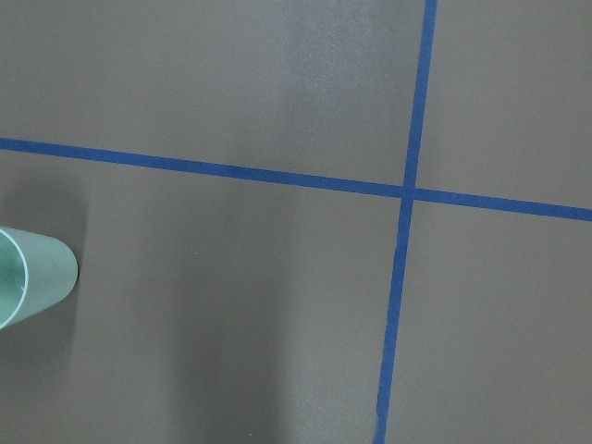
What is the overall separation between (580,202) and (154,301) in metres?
0.365

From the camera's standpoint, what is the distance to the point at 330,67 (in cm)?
36.3

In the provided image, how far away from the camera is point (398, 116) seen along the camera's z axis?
0.360 meters

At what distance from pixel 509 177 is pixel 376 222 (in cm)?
11.7

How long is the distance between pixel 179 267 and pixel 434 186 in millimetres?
224

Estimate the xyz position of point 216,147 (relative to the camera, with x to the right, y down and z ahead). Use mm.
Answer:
(-67, -62, 363)

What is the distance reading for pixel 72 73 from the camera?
1.208ft

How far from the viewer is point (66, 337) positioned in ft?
1.181

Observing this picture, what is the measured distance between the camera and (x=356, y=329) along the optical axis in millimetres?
355

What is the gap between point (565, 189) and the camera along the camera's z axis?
1.162ft

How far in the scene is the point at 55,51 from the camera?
0.369 meters

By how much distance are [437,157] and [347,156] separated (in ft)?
0.249

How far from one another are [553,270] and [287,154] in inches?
9.50

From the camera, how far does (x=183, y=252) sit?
14.19 inches

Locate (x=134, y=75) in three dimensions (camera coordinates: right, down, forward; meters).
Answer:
(-0.139, -0.125, 0.367)

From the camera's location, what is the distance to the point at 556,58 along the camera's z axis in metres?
0.358

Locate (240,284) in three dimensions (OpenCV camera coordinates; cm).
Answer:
(-4.6, 5.4, 35.8)

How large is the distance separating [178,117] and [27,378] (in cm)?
25.6
